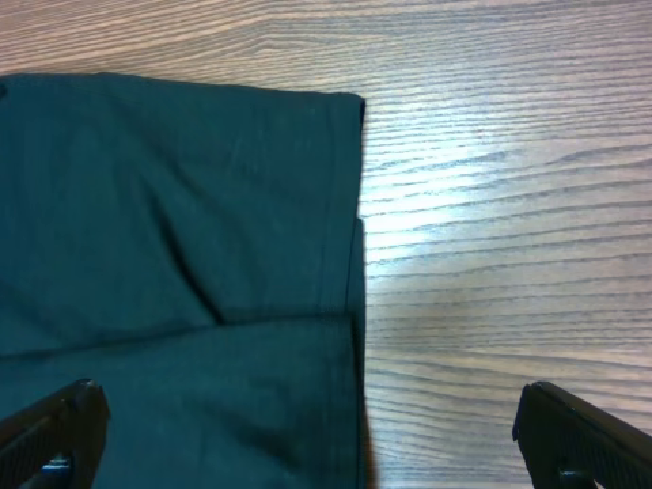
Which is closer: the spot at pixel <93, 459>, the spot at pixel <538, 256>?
The spot at pixel <93, 459>

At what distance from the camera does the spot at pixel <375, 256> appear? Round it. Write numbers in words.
Twenty-eight centimetres

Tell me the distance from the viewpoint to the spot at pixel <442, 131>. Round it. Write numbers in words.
Twenty-eight centimetres

